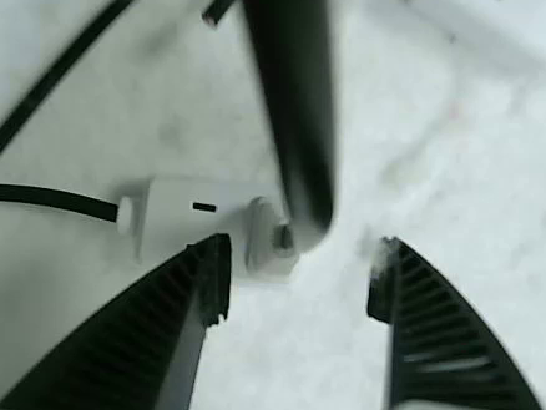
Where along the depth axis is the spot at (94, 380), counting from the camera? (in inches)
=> Close to 3.5 inches.
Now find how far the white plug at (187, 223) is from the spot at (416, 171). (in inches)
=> approx 2.8 inches
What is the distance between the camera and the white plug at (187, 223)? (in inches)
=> The white plug at (187, 223) sits about 6.5 inches away.
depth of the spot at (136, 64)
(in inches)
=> The spot at (136, 64) sits about 6.7 inches away.
